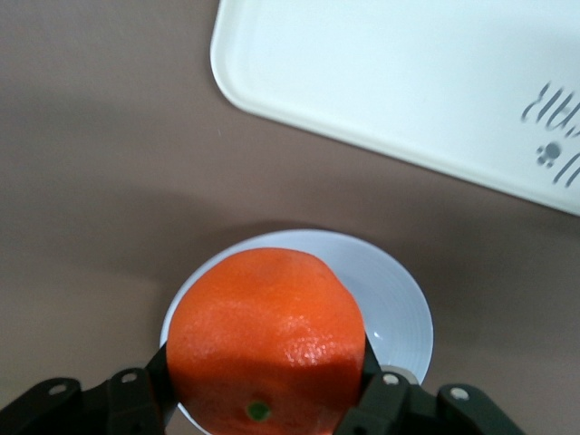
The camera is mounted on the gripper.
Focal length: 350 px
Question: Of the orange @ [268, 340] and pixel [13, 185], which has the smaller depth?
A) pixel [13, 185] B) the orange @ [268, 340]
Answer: B

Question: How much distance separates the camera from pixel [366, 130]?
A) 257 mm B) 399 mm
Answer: A

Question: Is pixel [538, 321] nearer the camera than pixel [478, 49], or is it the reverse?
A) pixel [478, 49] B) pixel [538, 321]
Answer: A

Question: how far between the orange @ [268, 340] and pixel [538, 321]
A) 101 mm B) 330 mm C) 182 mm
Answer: B

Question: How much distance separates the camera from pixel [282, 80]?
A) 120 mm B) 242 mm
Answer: B

